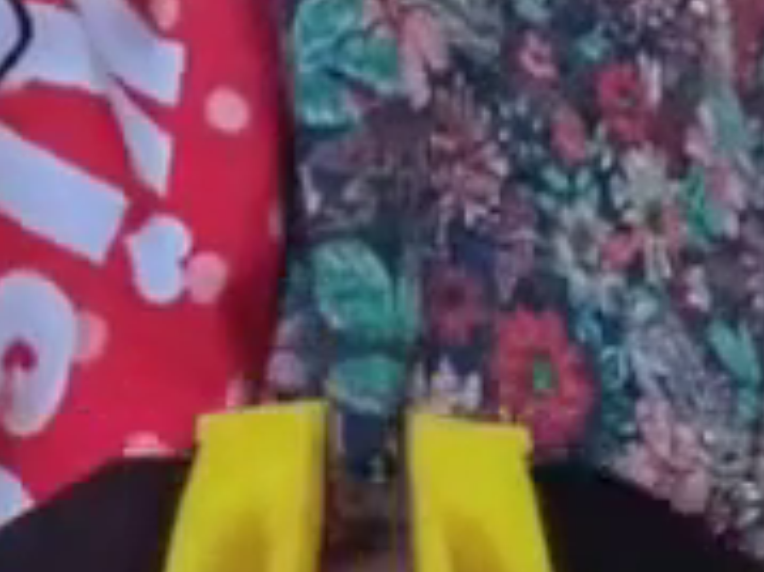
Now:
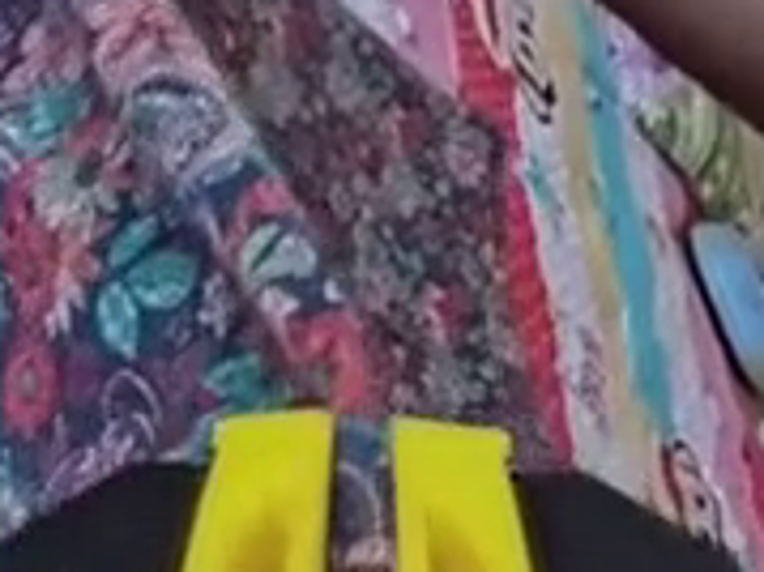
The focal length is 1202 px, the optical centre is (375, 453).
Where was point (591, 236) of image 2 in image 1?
out of view
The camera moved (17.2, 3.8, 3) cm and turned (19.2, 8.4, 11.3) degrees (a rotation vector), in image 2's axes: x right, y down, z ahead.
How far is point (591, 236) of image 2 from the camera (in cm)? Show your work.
Same point in image 1: out of view, so can't triangulate
Estimated depth ≈ 103.1 cm
